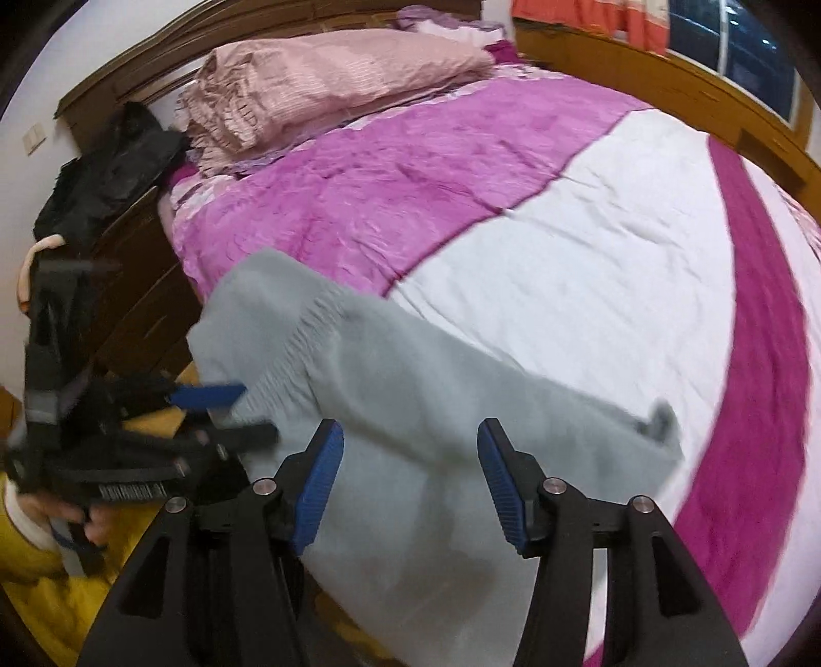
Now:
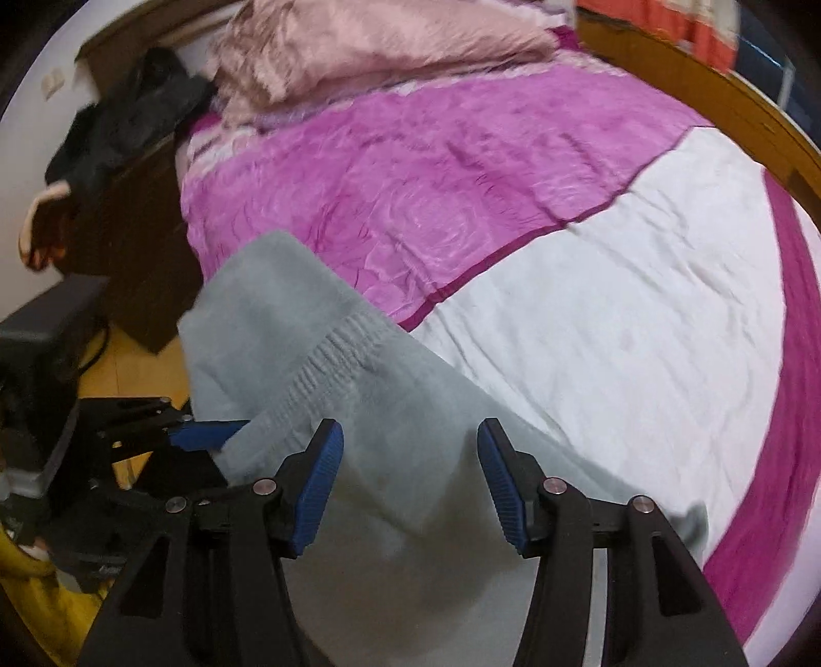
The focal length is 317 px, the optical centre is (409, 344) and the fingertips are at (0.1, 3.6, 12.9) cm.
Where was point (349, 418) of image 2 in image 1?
[335, 356]
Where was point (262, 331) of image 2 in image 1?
[259, 321]
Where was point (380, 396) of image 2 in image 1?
[359, 335]
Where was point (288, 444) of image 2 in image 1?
[287, 392]
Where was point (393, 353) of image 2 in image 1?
[365, 304]
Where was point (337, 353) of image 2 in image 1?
[321, 311]
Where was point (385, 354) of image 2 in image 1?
[359, 306]
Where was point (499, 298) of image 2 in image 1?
[447, 271]
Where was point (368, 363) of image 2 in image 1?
[346, 313]
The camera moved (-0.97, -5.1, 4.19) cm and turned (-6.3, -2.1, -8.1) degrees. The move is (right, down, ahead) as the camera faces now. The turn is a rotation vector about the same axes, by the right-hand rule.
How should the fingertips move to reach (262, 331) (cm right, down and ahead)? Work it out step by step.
In image 1: (259, 321)
Lens distortion: small
With the camera's turn undone = (259, 321) rotated by (6.3, 2.1, 8.1) degrees = (278, 266)
Disparity in y = 266 - 331 = -65 px
Pixels from centre = 266 - 344 = -78 px
Depth = (focal length · move down - pixels from centre · move ahead) / disparity = (317 · (-5.1) - (-78) · 4.19) / (-65) = (-1616.7 - (-326.82)) / (-65) = -1289.88 / (-65) = 19.8 cm
Right of the camera ≈ -9.9 cm
Down from the camera ≈ -0.9 cm
From the fingertips = (right, down, depth) - fingertips = (-9.9, -0.9, 19.8) - (0.1, 3.6, 12.9) = (-10.0, -4.5, 6.9) cm
Would the fingertips close on that exact spot? no
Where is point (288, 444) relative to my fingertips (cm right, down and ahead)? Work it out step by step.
In image 1: (287, 392)
Lens distortion: small
With the camera's turn undone = (287, 392) rotated by (6.3, 2.1, 8.1) degrees = (298, 340)
Disparity in y = 340 - 444 = -104 px
Pixels from centre = 340 - 344 = -4 px
Depth = (focal length · move down - pixels from centre · move ahead) / disparity = (317 · (-5.1) - (-4) · 4.19) / (-104) = (-1616.7 - (-16.76)) / (-104) = -1599.94 / (-104) = 15.4 cm
Right of the camera ≈ -6.5 cm
Down from the camera ≈ 5.3 cm
From the fingertips = (right, down, depth) - fingertips = (-6.5, 5.3, 15.4) - (0.1, 3.6, 12.9) = (-6.6, 1.7, 2.5) cm
Would the fingertips close on that exact spot? no
